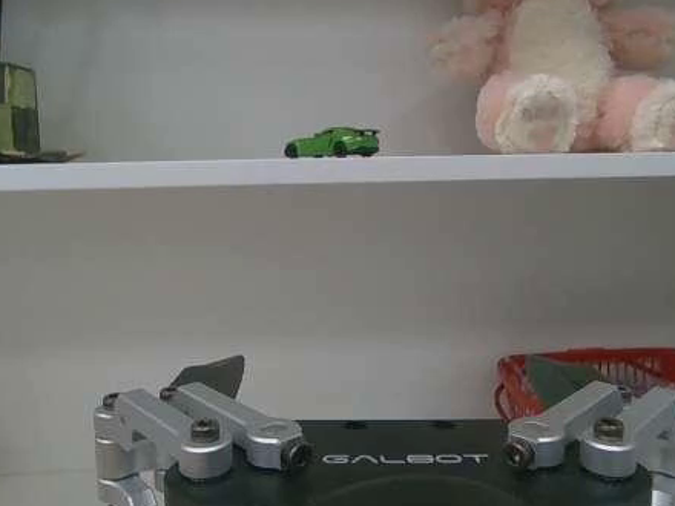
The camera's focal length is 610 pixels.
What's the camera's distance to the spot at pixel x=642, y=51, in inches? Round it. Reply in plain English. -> The range from the camera to the spot at pixel x=642, y=51 is 22 inches.
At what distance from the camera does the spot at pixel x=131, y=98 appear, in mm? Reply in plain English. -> Measured from the camera, the spot at pixel x=131, y=98 is 652 millimeters away.
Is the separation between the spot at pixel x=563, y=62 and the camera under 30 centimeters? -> nope
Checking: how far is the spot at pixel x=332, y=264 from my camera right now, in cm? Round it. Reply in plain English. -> The spot at pixel x=332, y=264 has a depth from the camera of 69 centimeters.
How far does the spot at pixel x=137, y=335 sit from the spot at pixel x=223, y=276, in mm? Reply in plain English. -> The straight-line distance between the spot at pixel x=223, y=276 and the spot at pixel x=137, y=335 is 117 millimeters.
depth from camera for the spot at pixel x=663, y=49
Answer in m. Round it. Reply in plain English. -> The distance from the camera to the spot at pixel x=663, y=49 is 0.55 meters.
